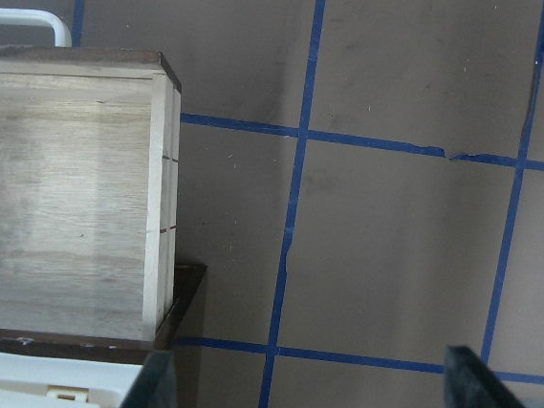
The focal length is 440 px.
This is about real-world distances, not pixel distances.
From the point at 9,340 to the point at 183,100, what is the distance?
279mm

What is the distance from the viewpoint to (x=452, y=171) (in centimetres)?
47.5

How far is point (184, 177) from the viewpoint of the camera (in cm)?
46.8

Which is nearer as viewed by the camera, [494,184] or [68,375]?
[68,375]

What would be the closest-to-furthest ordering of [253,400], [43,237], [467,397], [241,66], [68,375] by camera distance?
1. [467,397]
2. [68,375]
3. [43,237]
4. [241,66]
5. [253,400]

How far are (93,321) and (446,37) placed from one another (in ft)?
1.42

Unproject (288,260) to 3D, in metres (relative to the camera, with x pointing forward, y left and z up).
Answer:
(0.480, -0.018, -0.061)

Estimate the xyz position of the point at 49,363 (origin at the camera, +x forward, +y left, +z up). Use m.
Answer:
(0.260, 0.130, -0.093)

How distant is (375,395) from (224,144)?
32.4 cm

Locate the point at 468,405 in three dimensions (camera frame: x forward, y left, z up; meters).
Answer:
(0.128, -0.057, -0.058)

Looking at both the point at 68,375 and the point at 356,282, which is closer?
the point at 68,375

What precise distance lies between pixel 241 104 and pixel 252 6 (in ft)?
0.33

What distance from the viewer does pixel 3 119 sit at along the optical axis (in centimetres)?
34.5

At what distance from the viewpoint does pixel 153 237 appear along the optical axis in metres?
0.30

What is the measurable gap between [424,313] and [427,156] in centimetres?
17.3

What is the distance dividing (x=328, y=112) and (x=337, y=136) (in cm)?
2.7

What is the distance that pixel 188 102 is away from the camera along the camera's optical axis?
0.46 m

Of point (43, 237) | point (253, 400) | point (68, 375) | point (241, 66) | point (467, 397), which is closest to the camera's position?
point (467, 397)

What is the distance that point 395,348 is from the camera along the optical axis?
0.49 metres

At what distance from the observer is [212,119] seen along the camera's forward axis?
463 millimetres

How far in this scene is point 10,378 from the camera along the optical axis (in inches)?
9.92

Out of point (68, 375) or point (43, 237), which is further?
point (43, 237)

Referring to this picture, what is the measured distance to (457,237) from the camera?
0.48m
